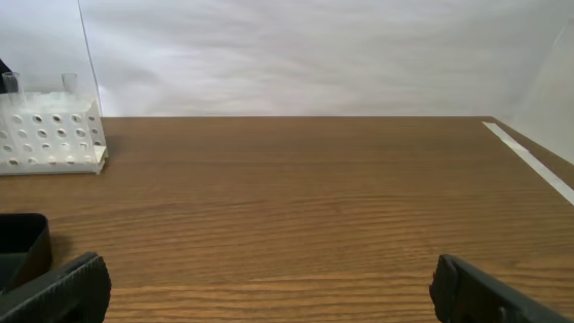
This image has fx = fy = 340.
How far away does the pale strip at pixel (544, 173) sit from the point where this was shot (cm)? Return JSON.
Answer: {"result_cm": 53.5}
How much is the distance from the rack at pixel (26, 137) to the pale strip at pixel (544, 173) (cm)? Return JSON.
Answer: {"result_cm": 72.8}
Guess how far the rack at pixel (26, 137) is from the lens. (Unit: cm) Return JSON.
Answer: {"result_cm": 38.9}
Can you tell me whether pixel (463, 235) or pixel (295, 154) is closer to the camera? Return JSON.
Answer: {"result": "pixel (463, 235)"}
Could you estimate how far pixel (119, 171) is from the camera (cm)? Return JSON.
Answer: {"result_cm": 44.3}
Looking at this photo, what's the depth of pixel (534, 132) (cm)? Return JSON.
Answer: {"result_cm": 70.4}
